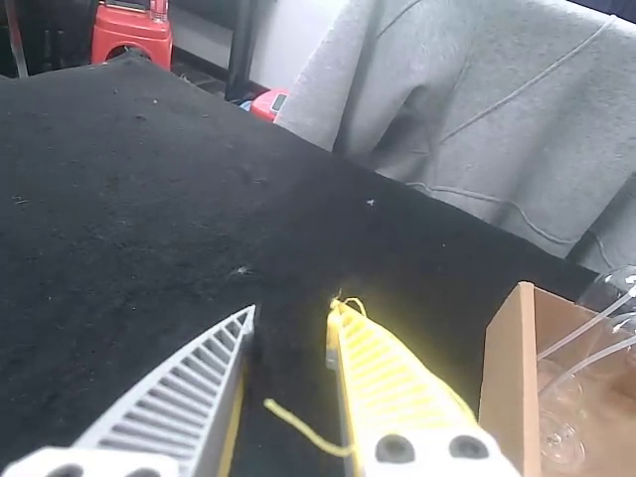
lens-to-point (118, 94) distance (centimeters) = 48.9
the bottle at (596, 339) distance from lens (centimeters) = 24.5
the box wall at (507, 369) z distance from camera (centimeters) = 25.1
